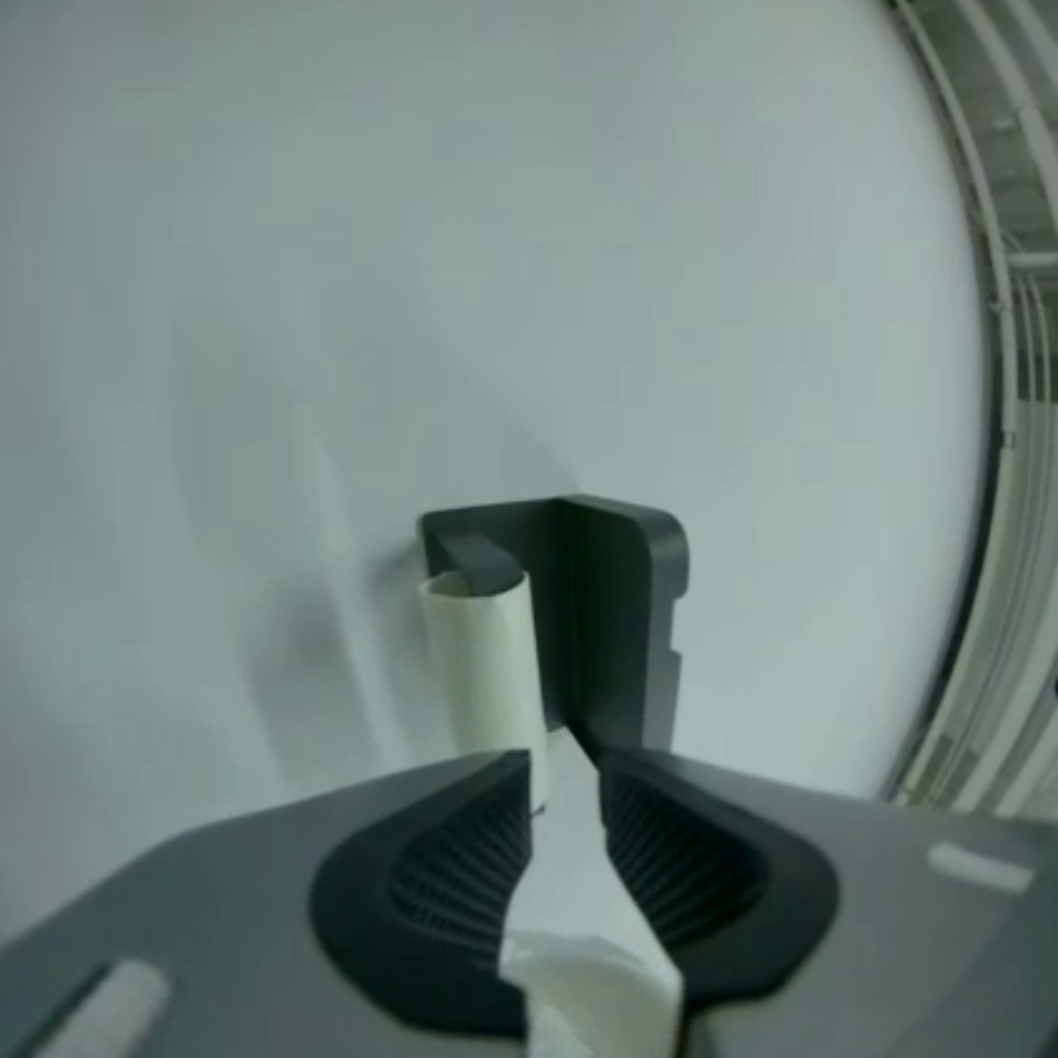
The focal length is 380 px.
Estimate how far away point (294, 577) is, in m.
0.164
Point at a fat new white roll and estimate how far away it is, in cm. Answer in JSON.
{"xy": [485, 638], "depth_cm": 11.7}
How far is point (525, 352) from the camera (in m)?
0.181
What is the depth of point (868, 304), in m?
0.272
